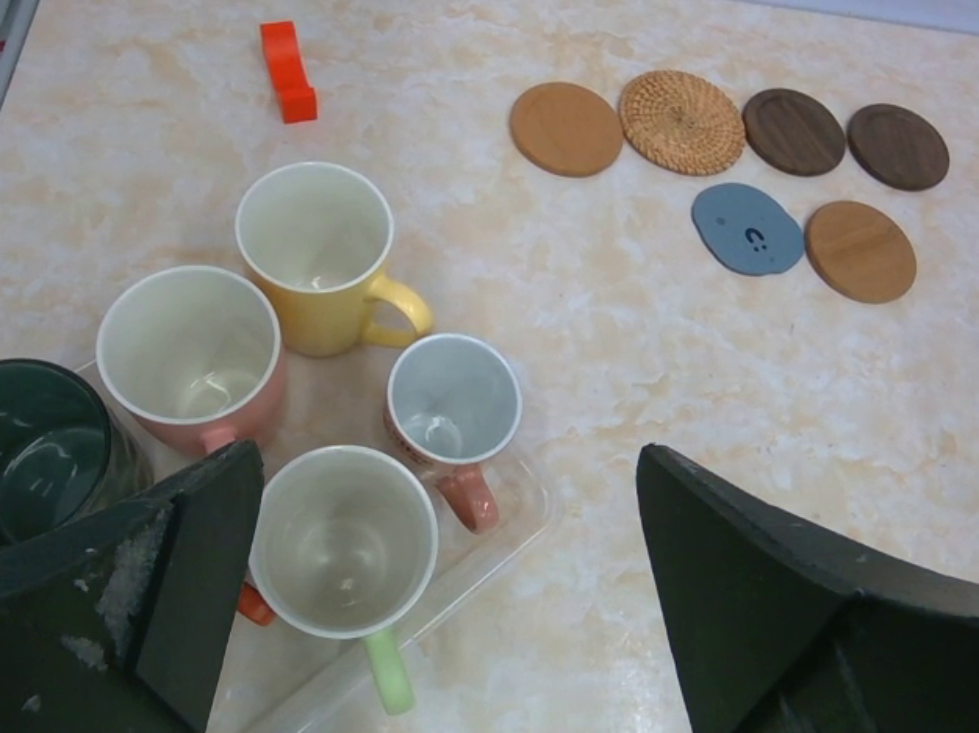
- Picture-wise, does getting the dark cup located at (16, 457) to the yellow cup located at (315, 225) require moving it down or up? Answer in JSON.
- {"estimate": "up"}
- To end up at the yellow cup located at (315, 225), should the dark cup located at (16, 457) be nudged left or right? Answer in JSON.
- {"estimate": "right"}
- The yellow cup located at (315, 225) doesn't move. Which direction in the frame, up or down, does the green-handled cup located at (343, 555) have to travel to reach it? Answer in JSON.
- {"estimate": "up"}
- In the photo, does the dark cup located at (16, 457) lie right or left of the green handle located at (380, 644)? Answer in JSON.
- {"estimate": "left"}
